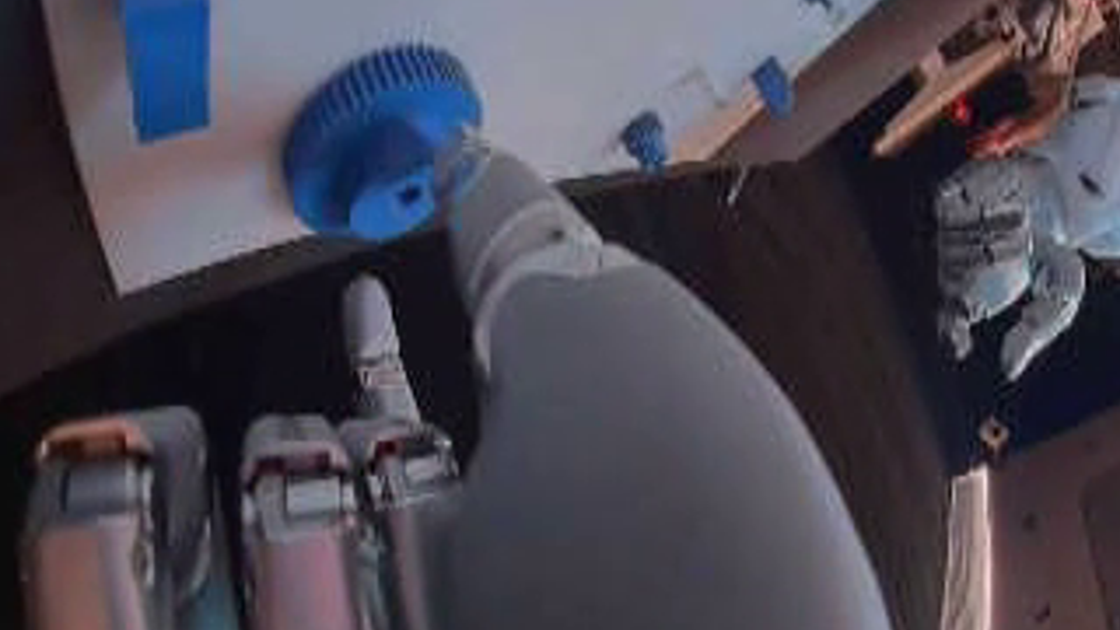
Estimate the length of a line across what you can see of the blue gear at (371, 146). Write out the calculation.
True span ~ 5.0 cm
Endpoints: (326, 232), (425, 47)
Span in the image = sqrt((425 - 326)**2 + (232 - 47)**2) = 210 px
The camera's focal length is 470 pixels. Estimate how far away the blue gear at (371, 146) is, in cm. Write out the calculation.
Depth = focal length * true span / span in the image = 470 * 5.0 / 210 = 11.2 cm
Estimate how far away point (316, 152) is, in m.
0.108
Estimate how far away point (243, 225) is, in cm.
13.2
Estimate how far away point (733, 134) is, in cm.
33.3
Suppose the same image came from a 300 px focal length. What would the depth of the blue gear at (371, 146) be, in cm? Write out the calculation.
Depth = focal length * true span / span in the image = 300 * 5.0 / 210 = 7.1 cm
